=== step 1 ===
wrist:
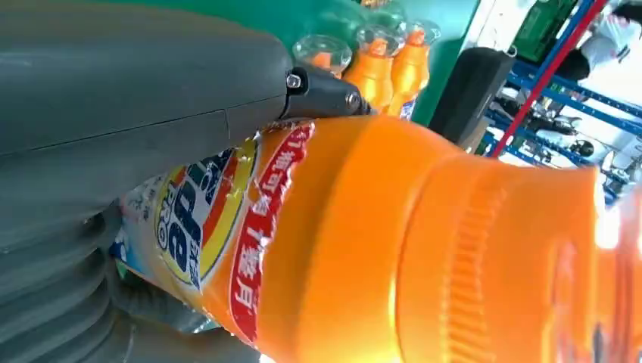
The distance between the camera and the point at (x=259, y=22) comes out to 29 cm.
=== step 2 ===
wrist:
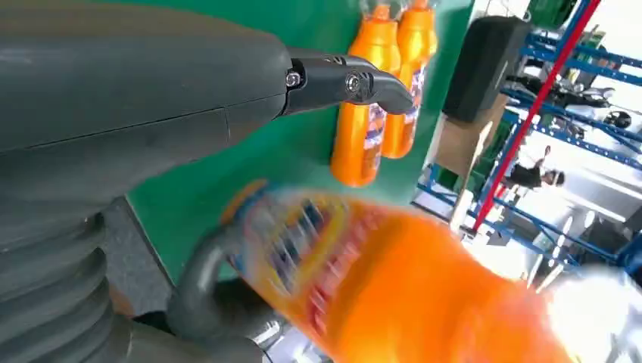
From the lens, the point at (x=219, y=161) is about 35 cm away.
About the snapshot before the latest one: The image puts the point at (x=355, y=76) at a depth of 39 cm.
